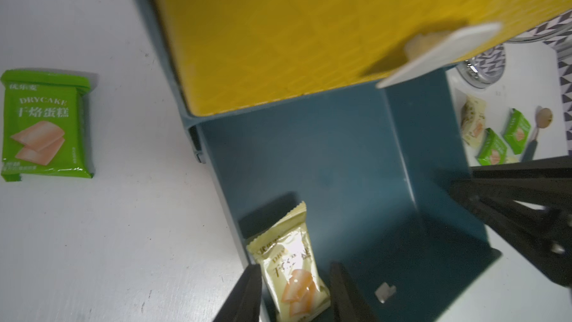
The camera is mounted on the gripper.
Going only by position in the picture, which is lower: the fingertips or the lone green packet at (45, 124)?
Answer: The fingertips
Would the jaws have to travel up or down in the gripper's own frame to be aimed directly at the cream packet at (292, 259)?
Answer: Down
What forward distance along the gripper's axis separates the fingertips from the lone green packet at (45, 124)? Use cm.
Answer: 9.8 centimetres
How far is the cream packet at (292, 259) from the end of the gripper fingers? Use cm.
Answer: 7.1 centimetres
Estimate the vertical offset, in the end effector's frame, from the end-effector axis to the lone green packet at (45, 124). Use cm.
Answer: Up 2.3 centimetres
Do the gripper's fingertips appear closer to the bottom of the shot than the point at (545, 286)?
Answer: No
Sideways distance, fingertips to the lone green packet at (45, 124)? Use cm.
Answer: Left 18.9 centimetres
